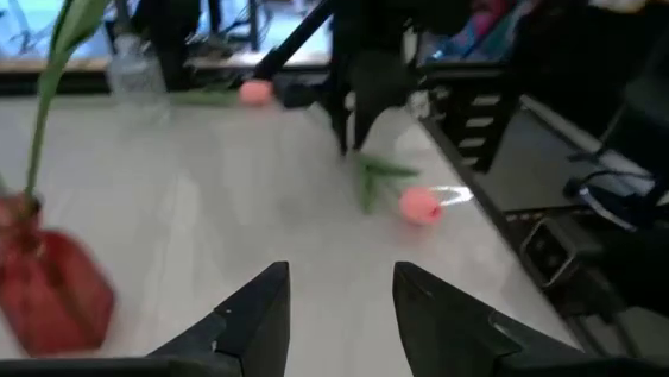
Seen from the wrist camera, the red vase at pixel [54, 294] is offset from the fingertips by 6.7 inches to the left.
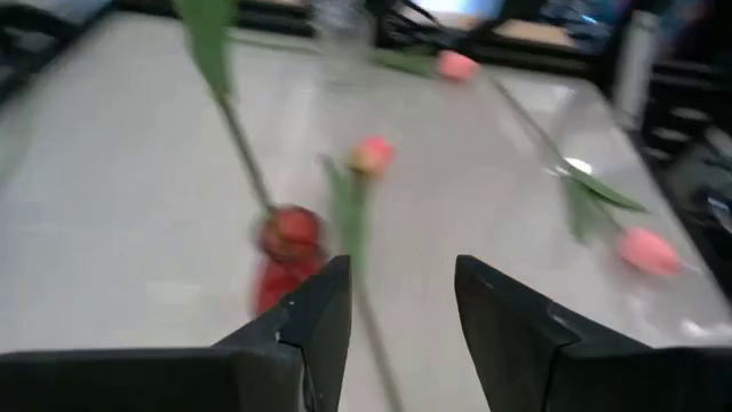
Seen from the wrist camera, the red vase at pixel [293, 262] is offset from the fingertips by 2.0 inches to the left.
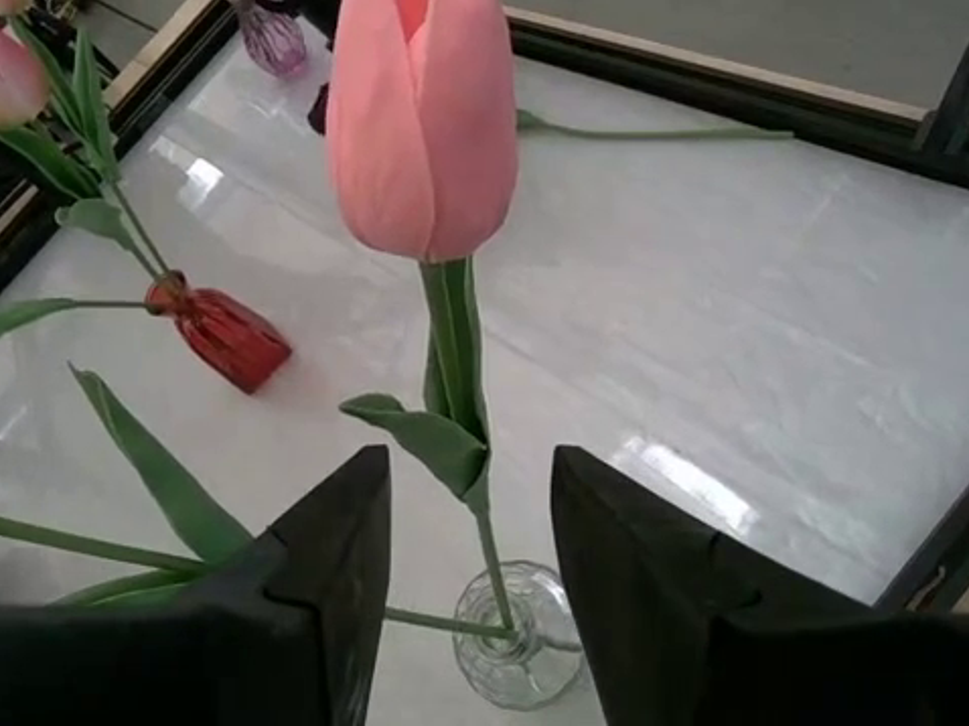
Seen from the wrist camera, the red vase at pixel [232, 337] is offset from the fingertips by 5.8 inches to the left.
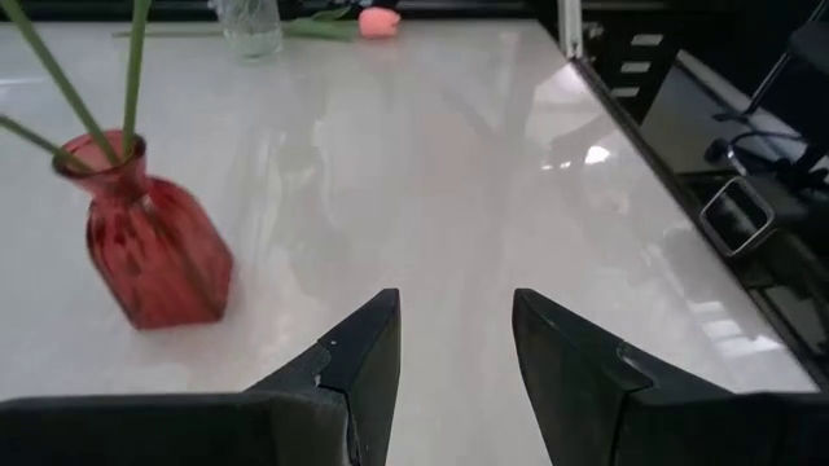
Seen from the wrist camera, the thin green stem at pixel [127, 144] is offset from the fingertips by 5.8 inches to the left.
